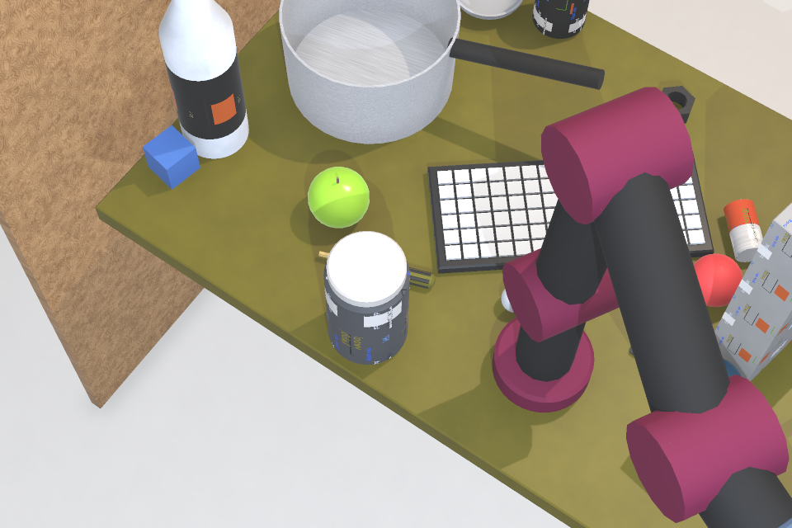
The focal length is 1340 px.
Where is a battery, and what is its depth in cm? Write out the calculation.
Position in the image: (743, 228)
Edge pixels: (729, 234), (759, 226)
Size in the image = √((759 - 729)² + (234 - 226)²) = 31 px
Physical size ≈ 3.2 cm
Distance from the camera = focal length · physical size / size in the image = 1340 · 3.2 / 31 = 138.3 cm
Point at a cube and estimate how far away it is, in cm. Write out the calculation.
Position in the image: (172, 157)
Edge pixels: (156, 137), (187, 177)
Size in the image = √((187 - 156)² + (177 - 137)²) = 51 px
Physical size ≈ 5.6 cm
Distance from the camera = focal length · physical size / size in the image = 1340 · 5.6 / 51 = 147.1 cm
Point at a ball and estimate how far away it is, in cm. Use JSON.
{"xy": [718, 278], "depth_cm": 138.9}
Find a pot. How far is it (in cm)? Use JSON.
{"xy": [388, 57], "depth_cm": 157.8}
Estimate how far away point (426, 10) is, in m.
1.574
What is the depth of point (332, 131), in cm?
152.2
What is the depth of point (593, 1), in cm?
272.4
